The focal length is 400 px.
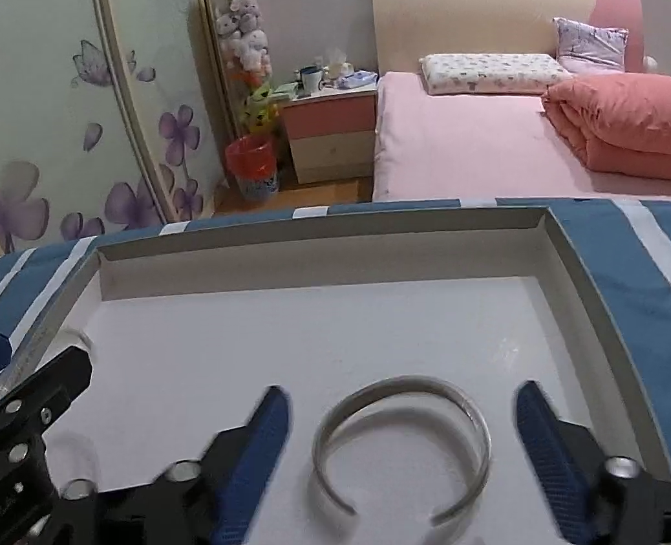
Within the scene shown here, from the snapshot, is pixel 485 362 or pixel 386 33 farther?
pixel 386 33

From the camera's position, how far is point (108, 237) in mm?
366

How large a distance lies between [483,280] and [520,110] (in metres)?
1.354

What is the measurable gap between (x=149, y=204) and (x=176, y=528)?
165.2 cm

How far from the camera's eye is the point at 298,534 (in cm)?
12.9

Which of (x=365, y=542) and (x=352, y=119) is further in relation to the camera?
(x=352, y=119)

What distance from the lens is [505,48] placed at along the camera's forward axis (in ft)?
5.440

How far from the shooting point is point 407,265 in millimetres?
235

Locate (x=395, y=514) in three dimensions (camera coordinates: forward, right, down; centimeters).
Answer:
(12.9, 1.9, 9.1)

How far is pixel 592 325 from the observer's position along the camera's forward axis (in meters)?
0.152

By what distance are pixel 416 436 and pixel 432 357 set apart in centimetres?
4.4

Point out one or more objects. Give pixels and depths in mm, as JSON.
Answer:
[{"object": "wide open silver cuff", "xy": [404, 449], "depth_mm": 150}]

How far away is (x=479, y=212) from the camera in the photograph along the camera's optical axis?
8.82 inches

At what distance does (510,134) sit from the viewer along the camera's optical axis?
1.125 m

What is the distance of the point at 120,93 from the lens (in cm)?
125.5

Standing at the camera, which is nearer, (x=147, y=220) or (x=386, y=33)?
(x=147, y=220)

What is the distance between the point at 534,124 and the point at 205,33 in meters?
1.702

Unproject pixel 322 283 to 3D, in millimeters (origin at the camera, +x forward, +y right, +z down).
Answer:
(241, -8, 7)
